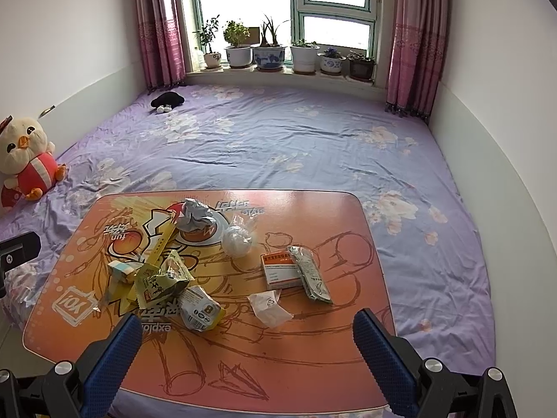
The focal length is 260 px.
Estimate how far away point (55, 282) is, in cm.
36.2
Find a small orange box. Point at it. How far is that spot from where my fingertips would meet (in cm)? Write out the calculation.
Where the fingertips would meet: at (252, 311), depth ≈ 12.9 cm
Small orange box: at (281, 271), depth ≈ 33.8 cm
Forward = object depth − fingertip depth = 33.8 − 12.9 = 20.9 cm
Right of the fingertips ≈ 4.1 cm
Down from the fingertips ≈ 0.4 cm
Straight-line distance = √(forward² + right² + down²) = √(20.9² + 4.1² + 0.4²) = 21.3 cm
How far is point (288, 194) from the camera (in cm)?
47.8
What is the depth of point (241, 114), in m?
1.34
